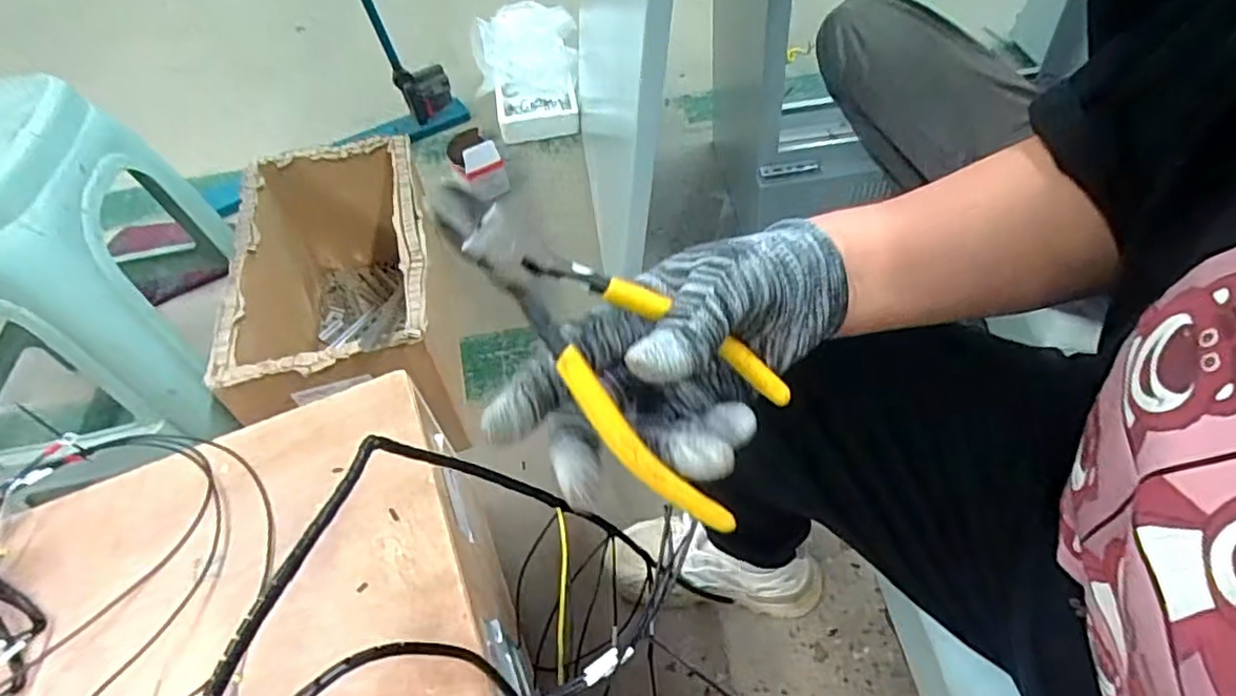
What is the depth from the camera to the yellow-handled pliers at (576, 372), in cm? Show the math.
Edges: (441, 185), (790, 400)
Real size across the line of sight ≈ 16.0 cm
Apparent size = √((790 - 441)² + (400 - 185)²) = 410 px
Focal length ≈ 660 px
Depth = focal length × real size / apparent size = 660 × 16.0 / 410 = 25.8 cm
